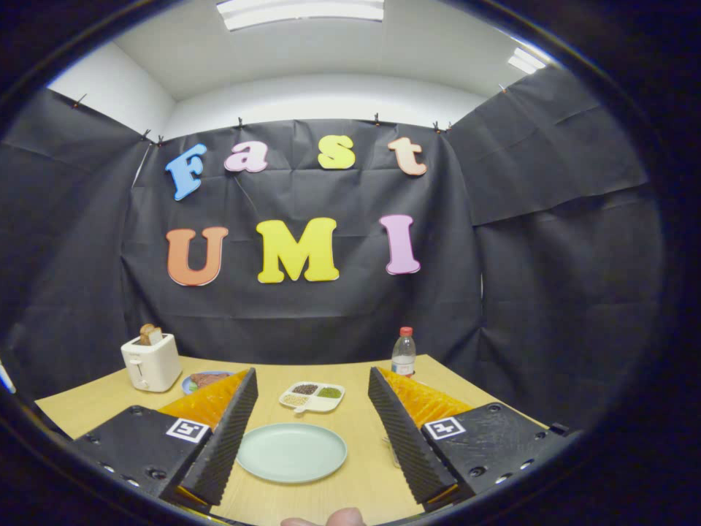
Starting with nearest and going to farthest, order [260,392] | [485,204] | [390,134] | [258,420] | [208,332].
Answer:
[258,420] < [260,392] < [208,332] < [485,204] < [390,134]

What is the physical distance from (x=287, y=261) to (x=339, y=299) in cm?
29.1

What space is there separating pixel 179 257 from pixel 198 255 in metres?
0.10

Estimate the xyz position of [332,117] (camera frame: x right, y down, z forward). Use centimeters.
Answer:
(-7.1, -101.9, 117.6)

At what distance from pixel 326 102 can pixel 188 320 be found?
5.472 feet

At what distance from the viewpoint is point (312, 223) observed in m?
1.04

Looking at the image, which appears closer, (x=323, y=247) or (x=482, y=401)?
(x=482, y=401)

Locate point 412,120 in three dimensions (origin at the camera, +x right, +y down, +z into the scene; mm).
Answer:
(471, -1110, 1288)

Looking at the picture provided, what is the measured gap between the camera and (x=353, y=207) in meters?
1.10

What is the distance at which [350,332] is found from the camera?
0.99 m

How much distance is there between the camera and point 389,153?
3.942 ft

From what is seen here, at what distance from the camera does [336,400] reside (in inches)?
20.10

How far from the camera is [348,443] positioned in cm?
33.2

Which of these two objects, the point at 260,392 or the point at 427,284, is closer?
the point at 260,392

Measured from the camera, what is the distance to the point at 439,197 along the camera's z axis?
1.17m

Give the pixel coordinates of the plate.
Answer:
(290, 453)

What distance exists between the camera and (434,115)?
1341 mm

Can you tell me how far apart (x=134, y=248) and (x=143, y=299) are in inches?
11.71
